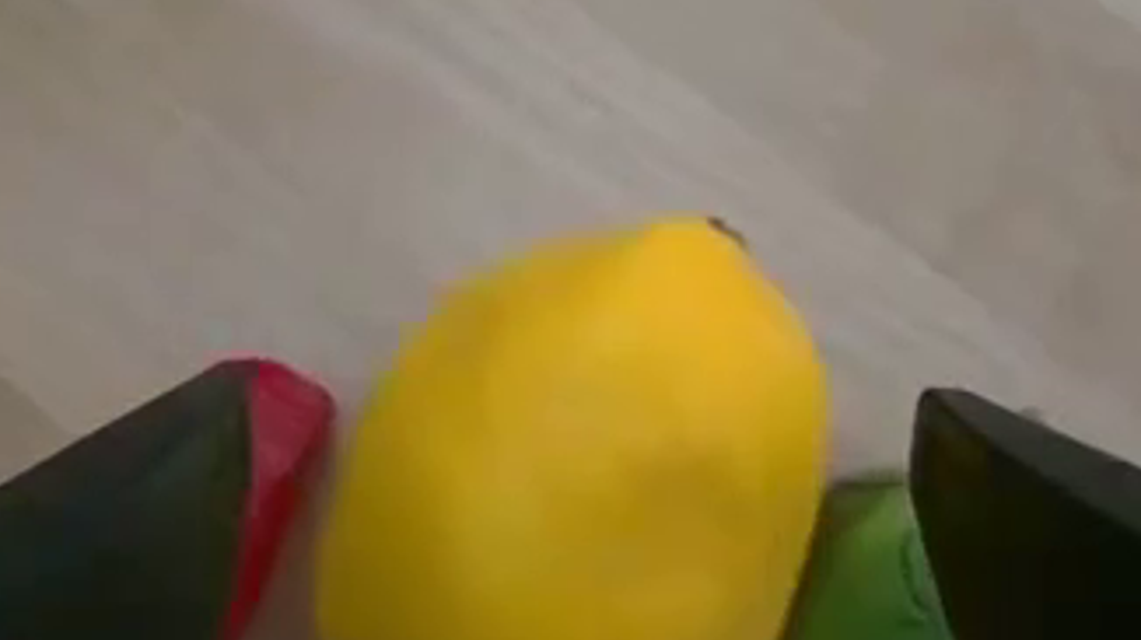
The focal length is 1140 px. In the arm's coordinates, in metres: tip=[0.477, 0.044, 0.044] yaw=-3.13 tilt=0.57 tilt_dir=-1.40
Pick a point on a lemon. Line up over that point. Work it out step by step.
Lemon: at (572, 512)
Going straight down, the gripper lands at: (599, 422)
Error right in the picture ≈ -0.002 m
Error up in the picture ≈ -0.008 m
Picture right, in the arm's axes = (cos(yaw), sin(yaw)) = (cos(-3.13), sin(-3.13)) = (-1.000, -0.012)
Picture up, in the arm's axes = (-sin(yaw), cos(yaw)) = (0.012, -1.000)
Move = error right · picture right + error up · picture up = -0.002 · (-1.000, -0.012) + (-0.008) · (0.012, -1.000) = (0.002, 0.008) m
Target = tip + move = (0.477, 0.044) + (0.002, 0.008) = (0.479, 0.052) m
Length of the move = √(0.002² + 0.008²) = 0.008 m
Lined up before moving (within 0.02 m)? 0.008 < 0.02, so yes
